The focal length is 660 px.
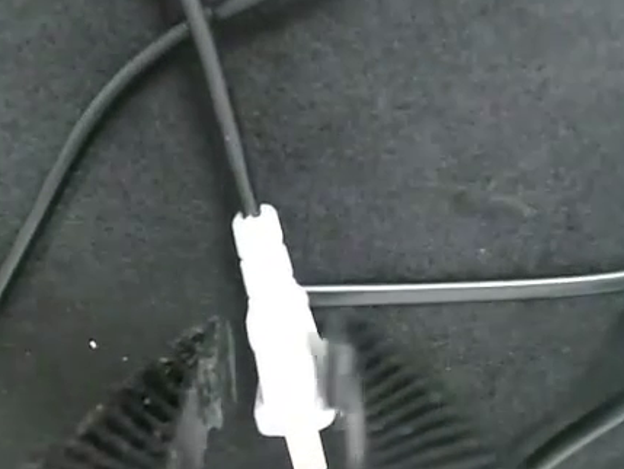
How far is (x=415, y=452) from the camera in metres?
0.092

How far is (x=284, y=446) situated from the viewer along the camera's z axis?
0.146m

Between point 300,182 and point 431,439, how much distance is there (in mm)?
53

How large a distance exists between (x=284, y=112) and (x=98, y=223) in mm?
41

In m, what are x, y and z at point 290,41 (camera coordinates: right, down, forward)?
(-0.004, -0.034, 0.116)

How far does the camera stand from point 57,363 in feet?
0.444

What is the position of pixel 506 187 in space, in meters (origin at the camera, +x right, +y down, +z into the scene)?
(0.037, -0.009, 0.128)

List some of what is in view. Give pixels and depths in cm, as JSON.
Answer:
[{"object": "slim plug", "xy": [272, 297], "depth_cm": 11.8}]

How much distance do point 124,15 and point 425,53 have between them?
53 millimetres

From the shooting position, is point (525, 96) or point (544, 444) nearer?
point (525, 96)

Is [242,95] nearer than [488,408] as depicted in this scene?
Yes

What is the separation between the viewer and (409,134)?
123 millimetres

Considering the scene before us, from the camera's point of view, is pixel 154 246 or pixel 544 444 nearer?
pixel 154 246

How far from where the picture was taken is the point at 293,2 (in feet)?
0.374

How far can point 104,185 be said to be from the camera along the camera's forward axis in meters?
0.123

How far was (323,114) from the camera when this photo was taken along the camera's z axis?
12.1 centimetres

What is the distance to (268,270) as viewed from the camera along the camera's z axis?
0.120 meters
